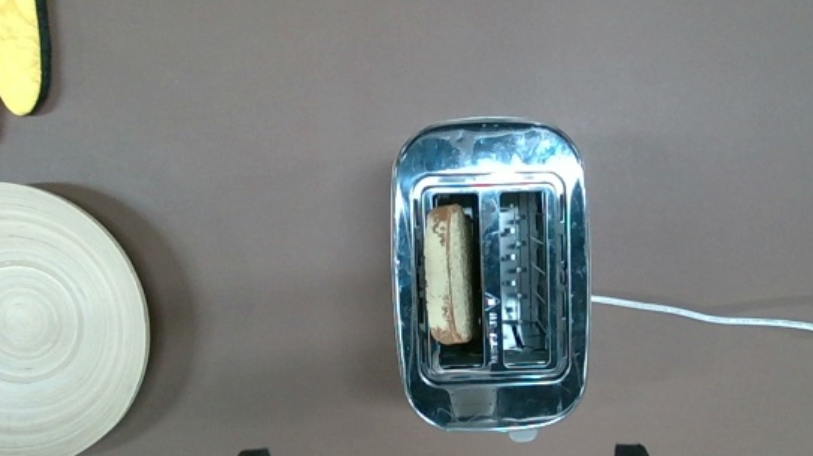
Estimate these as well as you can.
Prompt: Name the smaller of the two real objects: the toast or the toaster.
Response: toast

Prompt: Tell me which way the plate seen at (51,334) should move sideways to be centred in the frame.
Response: right

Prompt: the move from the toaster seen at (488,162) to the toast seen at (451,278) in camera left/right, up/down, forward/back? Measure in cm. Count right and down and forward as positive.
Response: (-2.9, +8.9, +0.4)

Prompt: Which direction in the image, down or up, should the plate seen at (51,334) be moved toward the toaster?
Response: up

